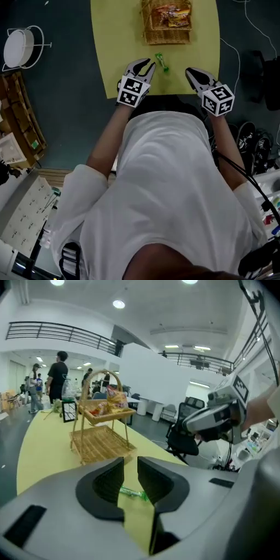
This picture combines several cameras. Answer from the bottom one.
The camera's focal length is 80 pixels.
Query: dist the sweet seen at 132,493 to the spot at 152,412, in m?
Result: 3.523 meters.
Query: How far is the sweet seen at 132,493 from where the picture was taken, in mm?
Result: 212 millimeters.
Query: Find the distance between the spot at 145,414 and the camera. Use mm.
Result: 3614 millimeters.
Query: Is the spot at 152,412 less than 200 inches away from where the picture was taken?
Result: Yes.
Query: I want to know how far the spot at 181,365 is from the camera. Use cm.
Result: 410.9 centimeters.
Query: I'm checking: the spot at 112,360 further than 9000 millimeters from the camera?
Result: No.
